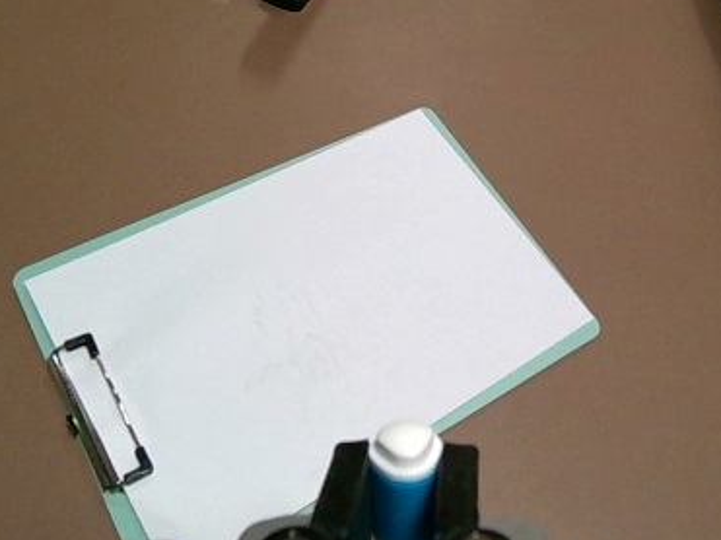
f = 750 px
Comparing the blue marker near (401, 539) and the point at (358, 92), the more distant object is the point at (358, 92).
The distance from the camera to the point at (350, 494) comes out to 14.2cm.
The direct distance between the blue marker near (401, 539) and the point at (591, 344) works out to 36.0cm.
Along the camera's viewing axis, the point at (191, 325) is 48.2cm out.
Between the point at (49, 142) and the point at (195, 467), the nearer to the camera turns out to be the point at (195, 467).
distance from the point at (195, 467) to the point at (358, 92) is roughly 30.1cm
